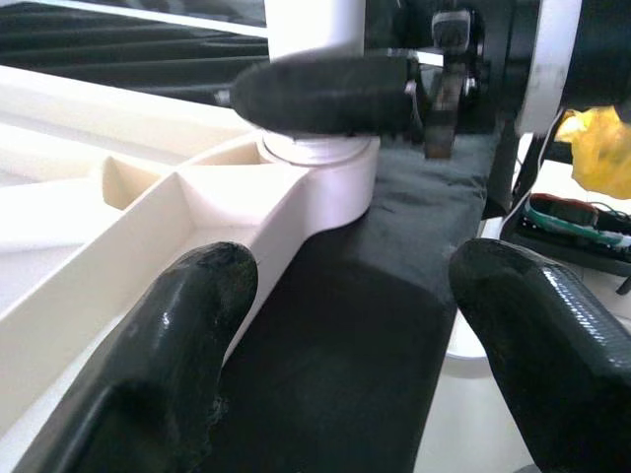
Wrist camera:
The camera sees the spot at (514,371) at a depth of 73 millimeters.
Seen from the camera, the spot at (477,125) lies at a depth of 127 millimeters.
A string stretched from the spot at (329,231) to the spot at (18,246) would measure 138 millimeters.
